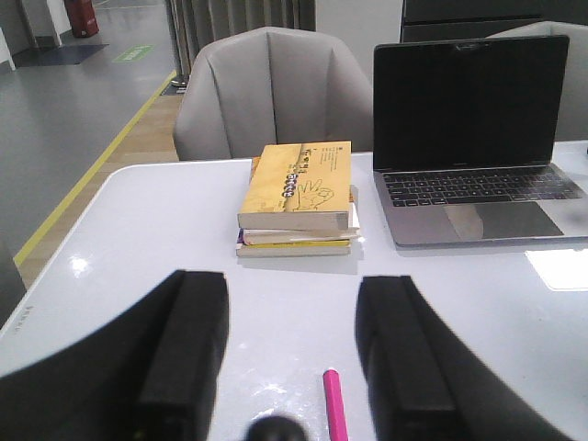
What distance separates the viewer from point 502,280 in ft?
1.788

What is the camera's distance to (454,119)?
745 mm

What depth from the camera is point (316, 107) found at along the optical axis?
1.100 metres

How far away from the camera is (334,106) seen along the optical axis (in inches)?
42.32

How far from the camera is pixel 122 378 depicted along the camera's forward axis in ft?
0.221

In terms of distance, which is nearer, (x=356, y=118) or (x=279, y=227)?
(x=279, y=227)

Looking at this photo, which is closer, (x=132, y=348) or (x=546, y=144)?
(x=132, y=348)

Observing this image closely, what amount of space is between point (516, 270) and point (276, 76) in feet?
2.422

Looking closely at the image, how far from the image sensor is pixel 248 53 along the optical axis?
42.18 inches

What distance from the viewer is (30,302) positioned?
55.3cm

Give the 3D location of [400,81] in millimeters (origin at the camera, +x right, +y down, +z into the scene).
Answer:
(168, -189, 721)

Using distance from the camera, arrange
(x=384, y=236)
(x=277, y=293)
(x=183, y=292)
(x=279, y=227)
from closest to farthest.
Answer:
(x=183, y=292) → (x=277, y=293) → (x=279, y=227) → (x=384, y=236)

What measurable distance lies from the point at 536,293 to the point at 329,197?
26.9 centimetres

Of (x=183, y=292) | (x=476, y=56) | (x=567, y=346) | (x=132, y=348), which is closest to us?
(x=132, y=348)

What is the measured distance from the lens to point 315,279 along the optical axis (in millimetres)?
564

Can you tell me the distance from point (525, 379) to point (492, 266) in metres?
0.165

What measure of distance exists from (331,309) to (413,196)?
0.871ft

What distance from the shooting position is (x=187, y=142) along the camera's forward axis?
3.272 ft

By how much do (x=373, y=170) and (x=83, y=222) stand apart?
47.7 centimetres

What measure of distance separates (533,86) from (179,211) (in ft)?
1.960

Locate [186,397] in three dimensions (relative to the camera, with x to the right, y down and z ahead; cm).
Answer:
(-1.7, 3.1, 7.1)

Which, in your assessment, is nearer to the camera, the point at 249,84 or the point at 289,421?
the point at 289,421

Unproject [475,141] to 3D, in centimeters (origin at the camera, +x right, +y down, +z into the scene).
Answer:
(30.3, -9.7, 75.9)
